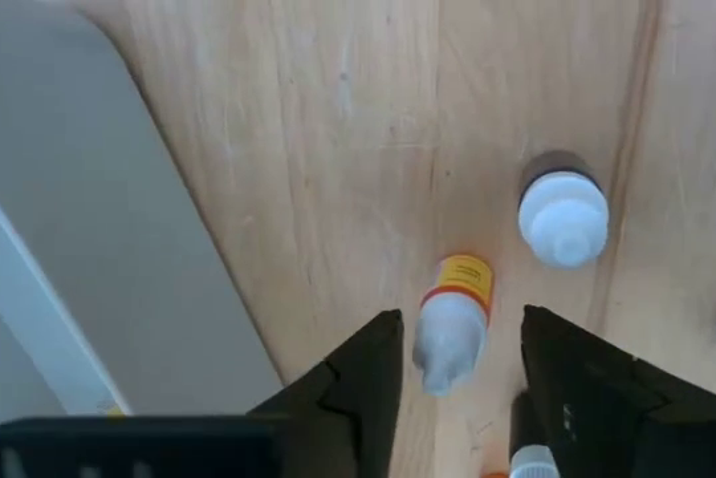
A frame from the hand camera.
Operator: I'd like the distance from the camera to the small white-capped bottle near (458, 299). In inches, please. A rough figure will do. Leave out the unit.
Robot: 4
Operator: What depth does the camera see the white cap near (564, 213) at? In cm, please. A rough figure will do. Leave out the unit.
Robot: 8
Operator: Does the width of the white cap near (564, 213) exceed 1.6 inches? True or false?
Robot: False.
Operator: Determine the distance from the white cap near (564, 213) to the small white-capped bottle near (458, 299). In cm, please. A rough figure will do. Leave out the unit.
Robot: 3
